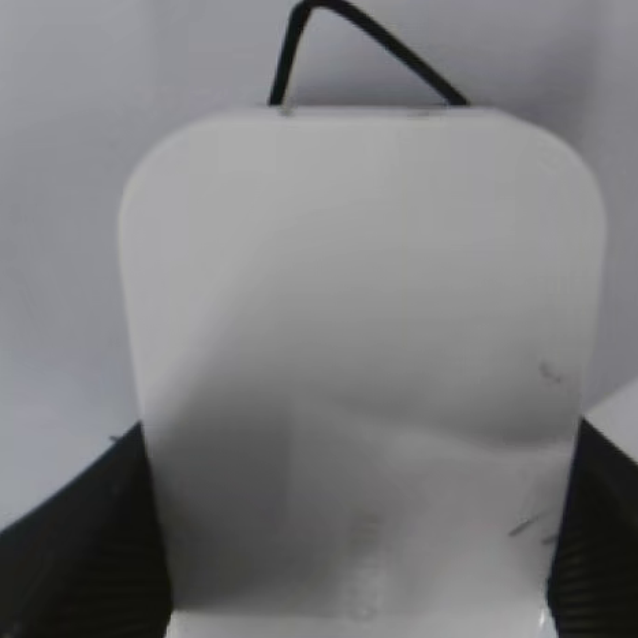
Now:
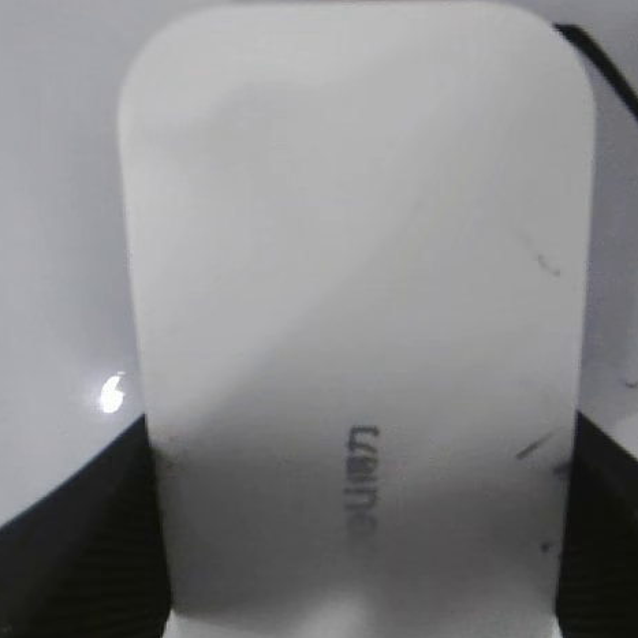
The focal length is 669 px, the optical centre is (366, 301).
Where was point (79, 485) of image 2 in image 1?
on the gripper
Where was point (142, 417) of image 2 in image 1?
on the gripper
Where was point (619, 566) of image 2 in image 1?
on the gripper
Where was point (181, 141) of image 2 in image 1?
out of view
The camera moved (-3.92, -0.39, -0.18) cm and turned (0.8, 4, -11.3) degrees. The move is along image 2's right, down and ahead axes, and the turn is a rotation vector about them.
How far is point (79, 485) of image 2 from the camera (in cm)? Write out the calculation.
Match in image 1: it moves with the camera, so can't triangulate
Depth ≈ 8.8 cm
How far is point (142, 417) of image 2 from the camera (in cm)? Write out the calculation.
Match in image 1: it moves with the camera, so can't triangulate
Depth ≈ 10.8 cm
